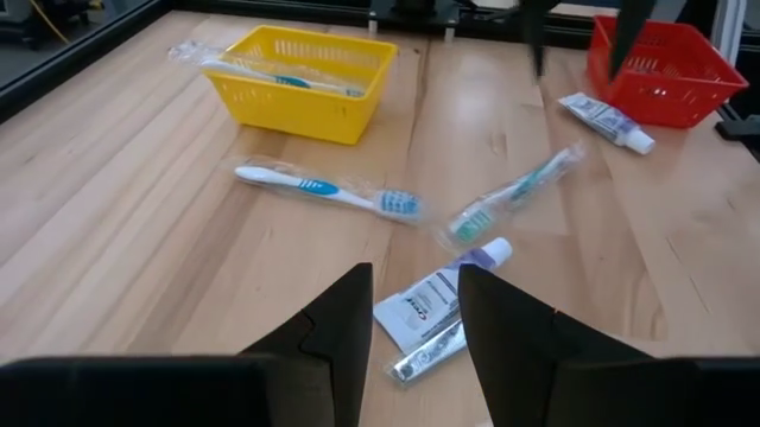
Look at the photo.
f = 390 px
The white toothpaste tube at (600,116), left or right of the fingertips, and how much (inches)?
Just about 8.1 in right.

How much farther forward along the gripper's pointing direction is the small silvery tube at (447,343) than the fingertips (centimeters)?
The small silvery tube at (447,343): 8.7 cm.

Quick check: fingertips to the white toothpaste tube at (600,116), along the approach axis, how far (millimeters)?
297 mm in the pointing direction.

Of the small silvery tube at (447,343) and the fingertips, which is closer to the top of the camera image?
The fingertips are nearer the top of the camera image than the small silvery tube at (447,343).

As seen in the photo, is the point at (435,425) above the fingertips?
No.

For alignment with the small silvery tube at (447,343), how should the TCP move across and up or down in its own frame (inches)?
It's 1.0 in right and 3.5 in down.

